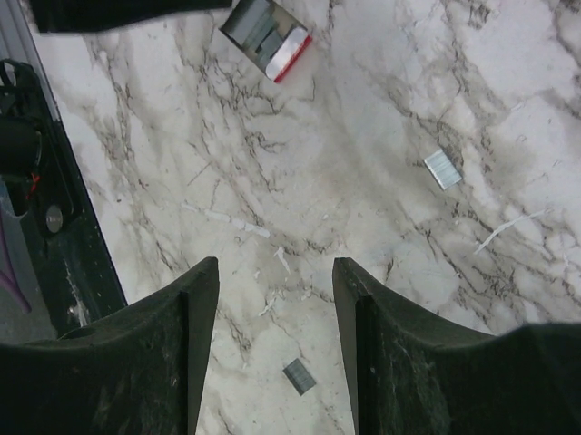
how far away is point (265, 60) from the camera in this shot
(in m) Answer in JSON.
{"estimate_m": 0.254}
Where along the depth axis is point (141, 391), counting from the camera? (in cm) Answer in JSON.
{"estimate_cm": 6.9}
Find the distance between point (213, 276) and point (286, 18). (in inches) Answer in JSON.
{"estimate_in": 7.8}
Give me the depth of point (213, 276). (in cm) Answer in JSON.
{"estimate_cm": 13.7}
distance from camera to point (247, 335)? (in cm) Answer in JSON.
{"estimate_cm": 27.2}
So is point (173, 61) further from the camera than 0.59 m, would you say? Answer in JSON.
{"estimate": false}
